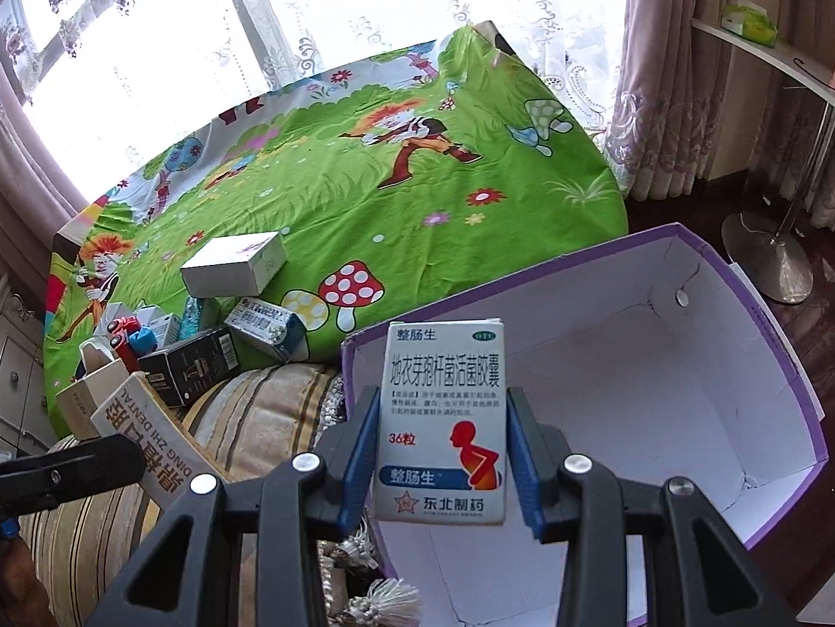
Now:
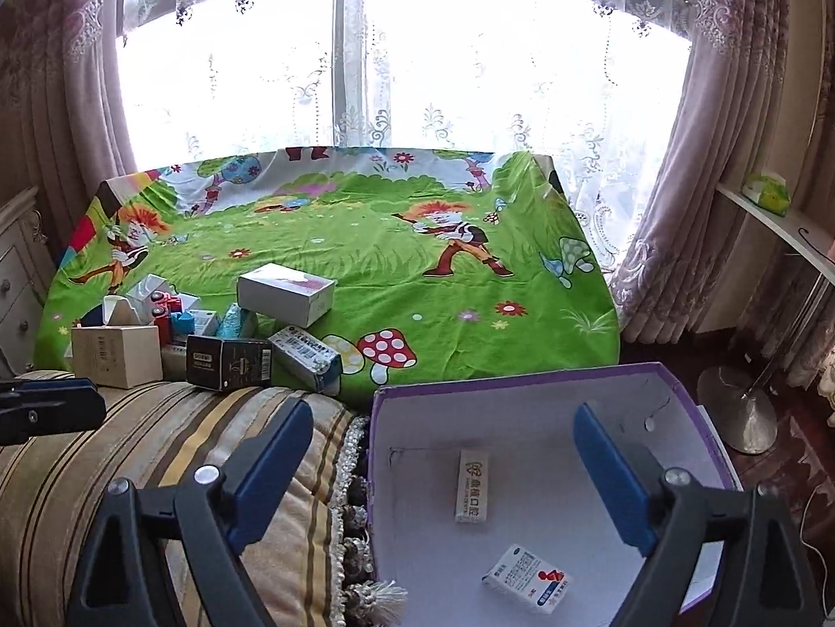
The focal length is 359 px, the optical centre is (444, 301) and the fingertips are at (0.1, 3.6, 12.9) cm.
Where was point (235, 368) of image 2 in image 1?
[193, 373]
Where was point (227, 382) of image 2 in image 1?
[187, 393]
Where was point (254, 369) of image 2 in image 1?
[216, 363]
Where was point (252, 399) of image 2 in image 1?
[212, 404]
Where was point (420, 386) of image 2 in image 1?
[391, 321]
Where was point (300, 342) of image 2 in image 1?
[255, 313]
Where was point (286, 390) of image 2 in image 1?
[252, 374]
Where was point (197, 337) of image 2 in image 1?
[148, 357]
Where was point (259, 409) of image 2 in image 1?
[218, 415]
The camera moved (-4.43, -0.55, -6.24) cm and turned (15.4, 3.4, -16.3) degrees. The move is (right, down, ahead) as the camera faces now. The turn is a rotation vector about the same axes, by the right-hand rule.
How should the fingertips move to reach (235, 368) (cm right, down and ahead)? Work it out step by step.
In image 1: (193, 373)
Lens distortion: too large to triangulate
Depth by eye: about 24.2 cm
Right of the camera: about -16.2 cm
Down from the camera: about 5.2 cm
Offset = (right, down, depth) - fingertips = (-16.2, 5.2, 24.2) - (0.1, 3.6, 12.9) = (-16.3, 1.6, 11.3) cm
Between the fingers? no
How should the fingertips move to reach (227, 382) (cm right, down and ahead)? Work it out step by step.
In image 1: (187, 393)
Lens distortion: too large to triangulate
Depth by eye: about 23.0 cm
Right of the camera: about -16.4 cm
Down from the camera: about 6.1 cm
Offset = (right, down, depth) - fingertips = (-16.4, 6.1, 23.0) - (0.1, 3.6, 12.9) = (-16.5, 2.5, 10.1) cm
Between the fingers? no
